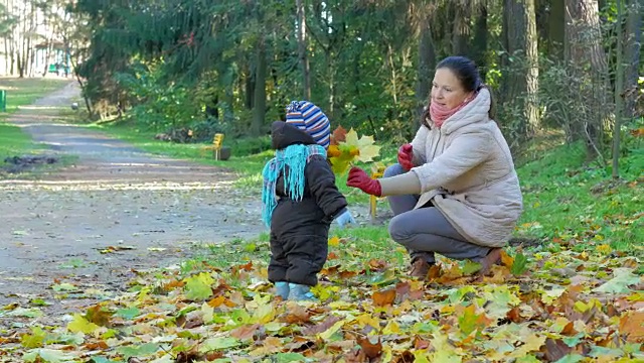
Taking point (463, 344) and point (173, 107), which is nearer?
point (463, 344)

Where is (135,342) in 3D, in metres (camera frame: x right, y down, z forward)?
(-0.83, 0.72, 4.80)

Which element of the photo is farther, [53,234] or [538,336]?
[53,234]

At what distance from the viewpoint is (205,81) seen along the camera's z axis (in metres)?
41.9

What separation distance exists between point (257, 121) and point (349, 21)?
8.55 meters

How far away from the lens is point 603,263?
23.5 feet

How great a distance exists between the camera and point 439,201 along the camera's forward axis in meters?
6.39

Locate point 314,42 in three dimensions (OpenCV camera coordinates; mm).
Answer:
(-227, -4156, 32219)

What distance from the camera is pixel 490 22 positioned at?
27.8m

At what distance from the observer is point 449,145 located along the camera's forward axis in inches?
249

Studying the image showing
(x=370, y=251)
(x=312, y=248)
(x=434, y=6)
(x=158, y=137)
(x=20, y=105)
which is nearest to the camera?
(x=312, y=248)

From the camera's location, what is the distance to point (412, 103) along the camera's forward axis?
30.7 metres

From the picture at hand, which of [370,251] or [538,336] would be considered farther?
[370,251]

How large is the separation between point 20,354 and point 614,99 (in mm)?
11866

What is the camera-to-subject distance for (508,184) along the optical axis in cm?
643

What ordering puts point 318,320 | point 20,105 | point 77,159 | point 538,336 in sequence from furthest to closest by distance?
point 20,105 → point 77,159 → point 318,320 → point 538,336

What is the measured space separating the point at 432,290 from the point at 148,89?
44.4 meters

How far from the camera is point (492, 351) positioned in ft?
12.9

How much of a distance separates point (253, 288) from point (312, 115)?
115 centimetres

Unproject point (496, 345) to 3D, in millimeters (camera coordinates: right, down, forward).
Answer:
(654, 612, 4016)

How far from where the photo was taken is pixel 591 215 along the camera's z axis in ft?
35.1

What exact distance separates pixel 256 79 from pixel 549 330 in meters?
34.1

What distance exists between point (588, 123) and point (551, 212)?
13.9ft
